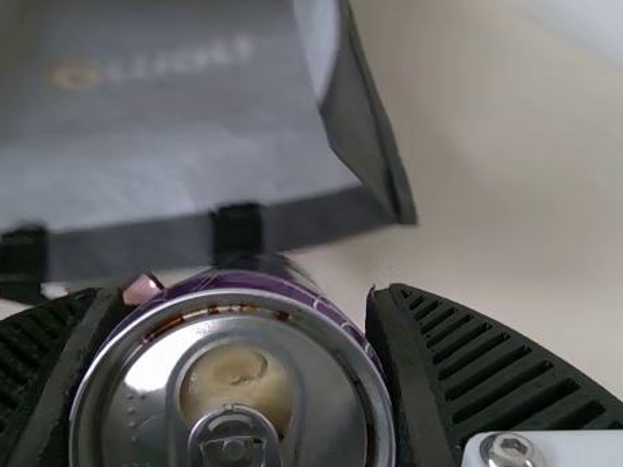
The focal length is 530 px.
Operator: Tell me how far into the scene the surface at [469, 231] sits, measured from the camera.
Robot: 15.6 inches.
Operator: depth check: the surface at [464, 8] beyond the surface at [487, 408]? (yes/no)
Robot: Yes.
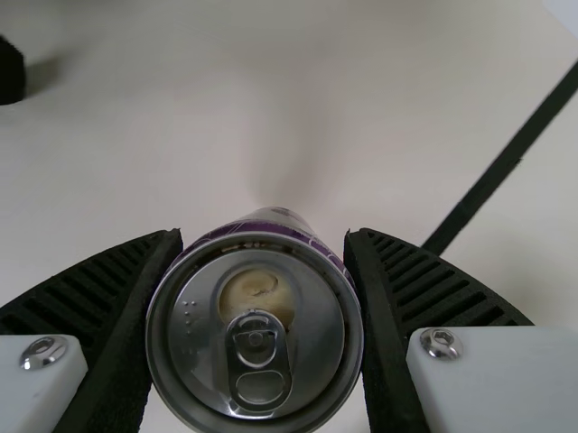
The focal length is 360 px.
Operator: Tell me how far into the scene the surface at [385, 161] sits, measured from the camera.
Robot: 12.1 inches.
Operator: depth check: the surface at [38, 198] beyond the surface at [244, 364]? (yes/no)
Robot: Yes.
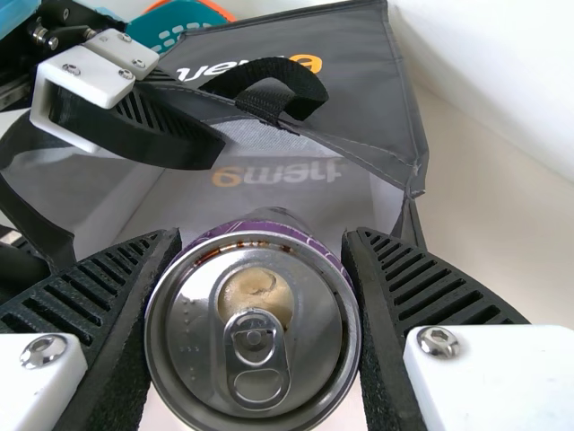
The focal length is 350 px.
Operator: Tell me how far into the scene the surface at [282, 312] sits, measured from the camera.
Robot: 3.5 inches.
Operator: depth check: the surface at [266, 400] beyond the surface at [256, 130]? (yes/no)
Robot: No.
